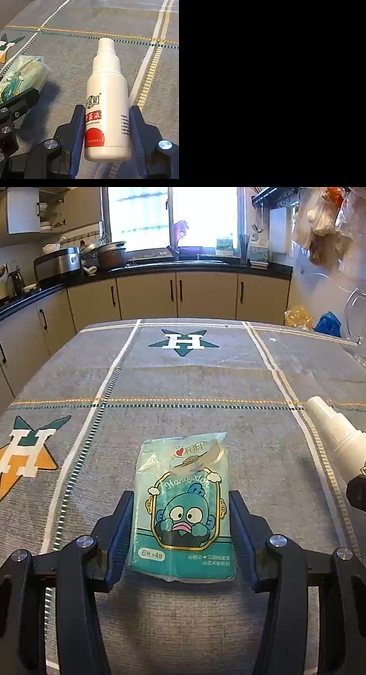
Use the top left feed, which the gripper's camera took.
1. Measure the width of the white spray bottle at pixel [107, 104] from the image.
2.9 centimetres
